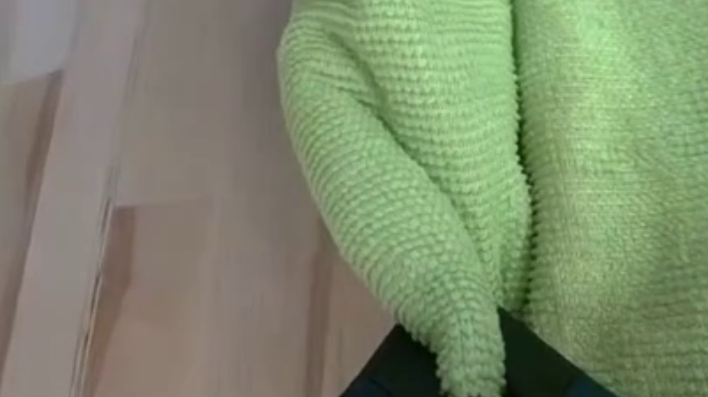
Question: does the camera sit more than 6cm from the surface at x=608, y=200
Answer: yes

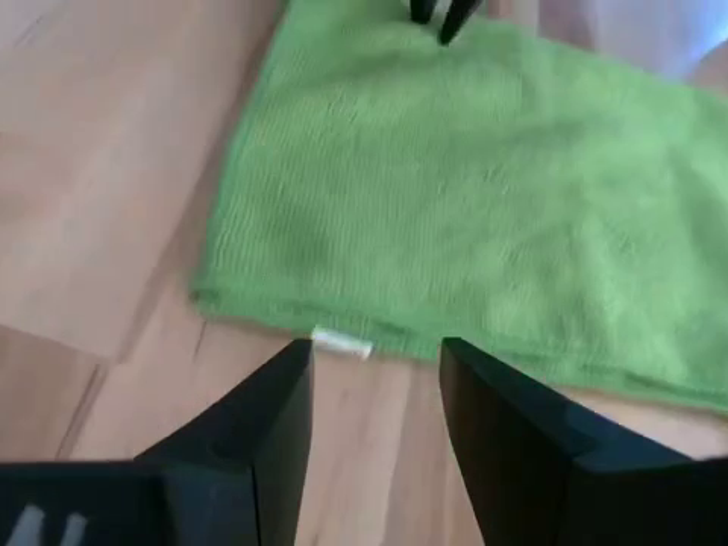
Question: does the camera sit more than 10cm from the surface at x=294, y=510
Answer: no

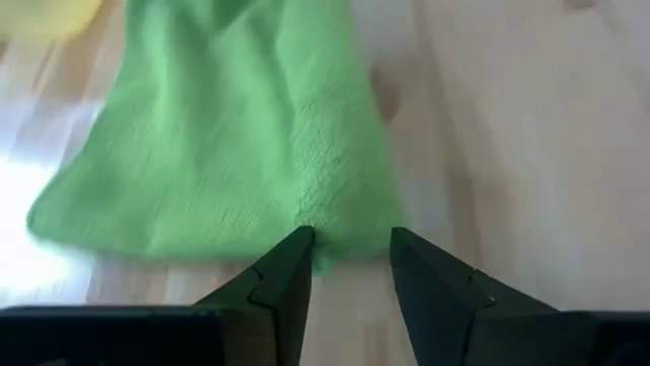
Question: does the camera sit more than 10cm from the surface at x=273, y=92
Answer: yes

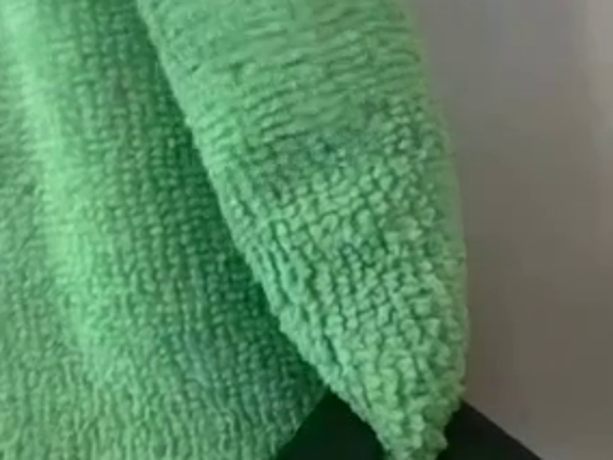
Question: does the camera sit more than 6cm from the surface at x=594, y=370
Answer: yes

